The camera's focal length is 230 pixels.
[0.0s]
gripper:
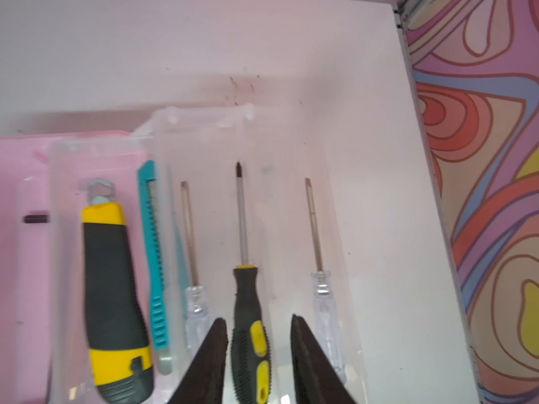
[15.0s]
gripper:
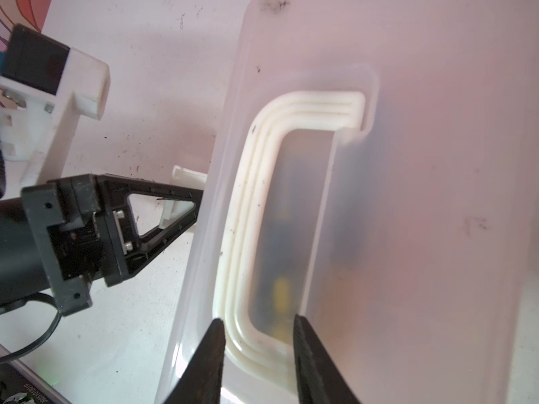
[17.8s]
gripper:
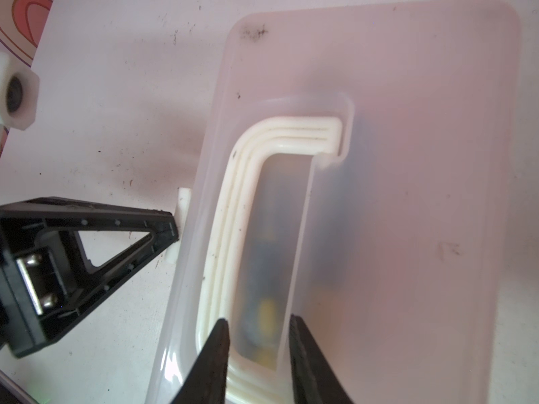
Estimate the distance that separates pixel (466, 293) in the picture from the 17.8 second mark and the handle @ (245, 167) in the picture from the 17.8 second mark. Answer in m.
0.105
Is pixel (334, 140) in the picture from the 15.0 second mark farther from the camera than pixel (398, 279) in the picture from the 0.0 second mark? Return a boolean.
False
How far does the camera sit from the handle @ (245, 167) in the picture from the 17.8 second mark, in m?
0.117
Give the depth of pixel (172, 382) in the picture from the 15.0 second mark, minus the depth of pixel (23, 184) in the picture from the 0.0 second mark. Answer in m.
-0.117
